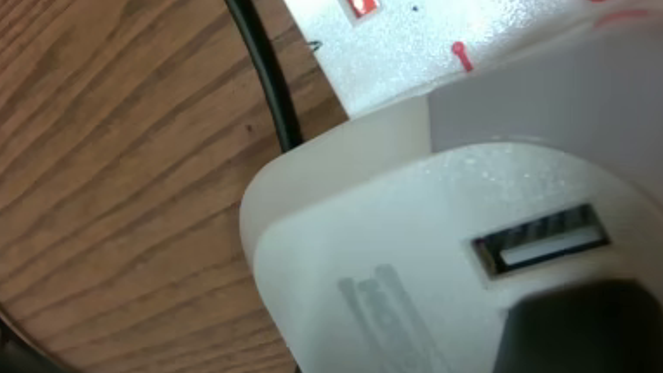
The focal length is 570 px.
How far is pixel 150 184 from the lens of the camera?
16.5 cm

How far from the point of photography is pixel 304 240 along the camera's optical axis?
7.5cm

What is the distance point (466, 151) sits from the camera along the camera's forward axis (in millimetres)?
62

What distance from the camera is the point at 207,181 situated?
156 mm

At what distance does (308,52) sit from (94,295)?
12.4 cm

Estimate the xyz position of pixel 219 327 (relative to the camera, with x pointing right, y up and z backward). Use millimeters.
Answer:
(-35, -44, -175)

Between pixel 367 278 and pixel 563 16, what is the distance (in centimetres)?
4.7

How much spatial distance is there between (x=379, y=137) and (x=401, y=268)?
16mm

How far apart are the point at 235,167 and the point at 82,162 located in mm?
59

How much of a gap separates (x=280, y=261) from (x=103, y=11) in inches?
4.27

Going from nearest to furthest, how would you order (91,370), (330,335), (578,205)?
1. (578,205)
2. (330,335)
3. (91,370)

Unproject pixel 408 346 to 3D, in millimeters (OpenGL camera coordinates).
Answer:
(10, -20, -75)

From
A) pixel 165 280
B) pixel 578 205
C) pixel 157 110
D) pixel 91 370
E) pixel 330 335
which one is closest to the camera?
pixel 578 205

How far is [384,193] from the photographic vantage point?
6.8cm

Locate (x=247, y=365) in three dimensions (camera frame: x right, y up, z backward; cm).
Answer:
(-2.6, -5.5, -17.5)

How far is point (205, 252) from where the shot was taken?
0.544 feet

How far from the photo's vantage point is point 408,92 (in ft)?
0.32

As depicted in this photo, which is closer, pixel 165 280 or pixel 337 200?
pixel 337 200

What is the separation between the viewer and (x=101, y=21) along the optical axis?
0.497 ft

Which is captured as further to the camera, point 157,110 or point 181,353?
point 181,353

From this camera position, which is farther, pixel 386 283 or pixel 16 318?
pixel 16 318

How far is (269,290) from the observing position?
0.271 ft
